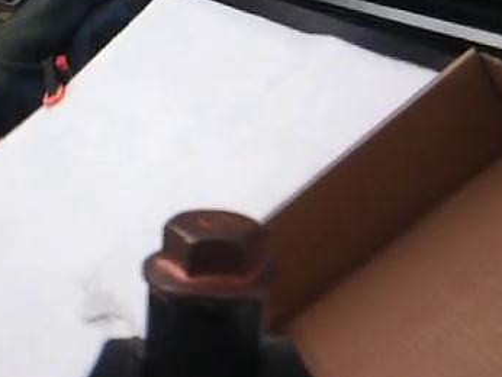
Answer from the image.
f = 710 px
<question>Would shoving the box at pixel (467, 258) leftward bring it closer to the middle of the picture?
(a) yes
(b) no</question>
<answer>(a)</answer>
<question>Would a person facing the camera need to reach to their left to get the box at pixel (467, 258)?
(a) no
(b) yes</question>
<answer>(b)</answer>
